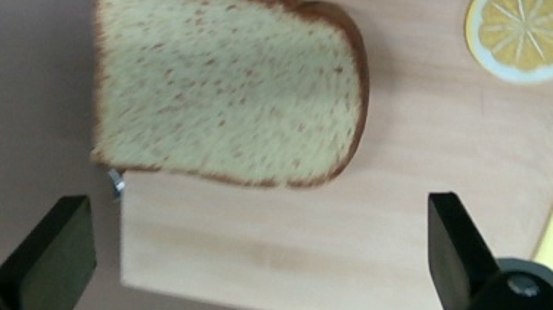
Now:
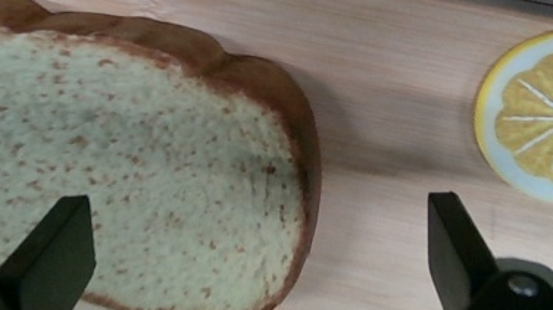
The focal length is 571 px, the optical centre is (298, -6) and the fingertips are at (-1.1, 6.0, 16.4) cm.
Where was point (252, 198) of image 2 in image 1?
[327, 91]
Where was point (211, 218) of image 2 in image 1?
[300, 108]
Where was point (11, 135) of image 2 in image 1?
[165, 63]
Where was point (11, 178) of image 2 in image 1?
[162, 94]
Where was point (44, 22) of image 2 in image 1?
out of view
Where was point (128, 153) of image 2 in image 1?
[245, 68]
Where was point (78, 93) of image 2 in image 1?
[212, 29]
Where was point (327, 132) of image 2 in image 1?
[371, 49]
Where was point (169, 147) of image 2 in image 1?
[273, 61]
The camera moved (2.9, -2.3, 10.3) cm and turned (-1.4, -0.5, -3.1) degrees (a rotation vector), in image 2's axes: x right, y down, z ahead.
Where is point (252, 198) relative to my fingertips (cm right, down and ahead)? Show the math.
Same point in image 1: (327, 91)
Lens distortion: small
With the camera's turn undone = (327, 91) rotated by (1.4, 0.5, 3.1) degrees = (327, 78)
Disparity in y = 78 − 198 = -120 px
Pixels from centre = 78 − (-6) = 84 px
Depth = (focal length × move down − pixels from centre × move ahead) / disparity = (571 × (-2.3) − 84 × 10.3) / (-120) = (-1313.3 − 865.2) / (-120) = -2178.5 / (-120) = 18.2 cm
Right of the camera = (x − centre x) × depth / focal length = (252 − 298) × 18.2 / 571 = -1.5 cm
Down from the camera = (y − centre y) × depth / focal length = (198 − (-6)) × 18.2 / 571 = 6.5 cm
Offset = (right, down, depth) − fingertips = (-1.5, 6.5, 18.2) − (-1.1, 6.0, 16.4) = (-0.4, 0.5, 1.8) cm
Between the fingers? no
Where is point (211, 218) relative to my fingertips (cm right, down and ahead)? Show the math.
Same point in image 1: (300, 108)
Lens distortion: small
With the camera's turn undone = (300, 108) rotated by (1.4, 0.5, 3.1) degrees = (299, 94)
Disparity in y = 94 − 218 = -124 px
Pixels from centre = 94 − (-6) = 100 px
Depth = (focal length × move down − pixels from centre × move ahead) / disparity = (571 × (-2.3) − 100 × 10.3) / (-124) = (-1313.3 − 1030) / (-124) = -2343.3 / (-124) = 18.9 cm
Right of the camera = (x − centre x) × depth / focal length = (211 − 298) × 18.9 / 571 = -2.9 cm
Down from the camera = (y − centre y) × depth / focal length = (218 − (-6)) × 18.9 / 571 = 7.4 cm
Offset = (right, down, depth) − fingertips = (-2.9, 7.4, 18.9) − (-1.1, 6.0, 16.4) = (-1.8, 1.4, 2.5) cm
Between the fingers? no
